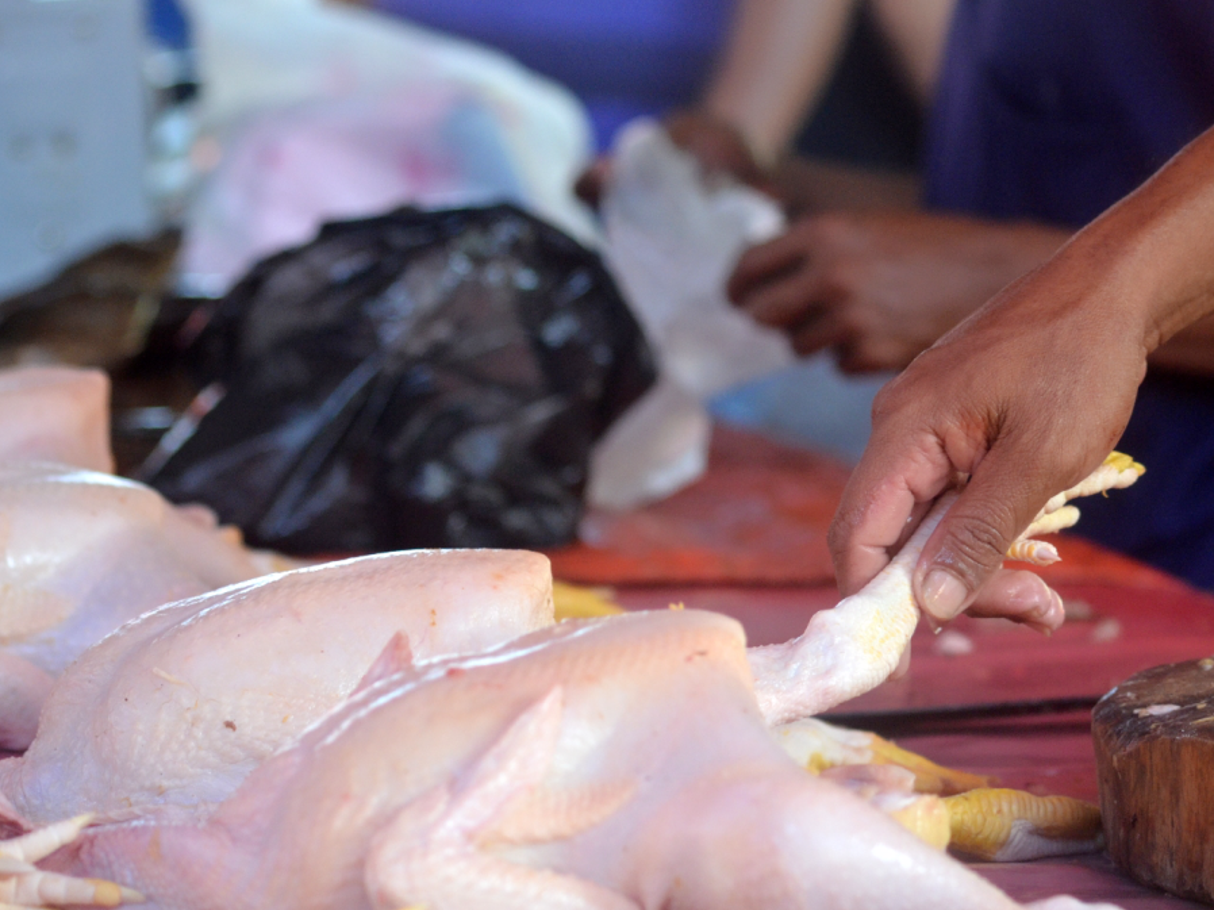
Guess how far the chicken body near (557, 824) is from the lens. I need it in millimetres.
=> around 568 mm
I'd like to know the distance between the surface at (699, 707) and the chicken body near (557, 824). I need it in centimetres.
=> around 4.8 cm
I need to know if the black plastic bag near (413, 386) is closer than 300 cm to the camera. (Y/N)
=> Y
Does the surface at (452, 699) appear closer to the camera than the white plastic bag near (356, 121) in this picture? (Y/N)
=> Y
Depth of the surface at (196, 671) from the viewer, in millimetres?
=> around 633 mm
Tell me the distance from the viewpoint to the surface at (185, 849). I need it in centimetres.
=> around 58.6 cm
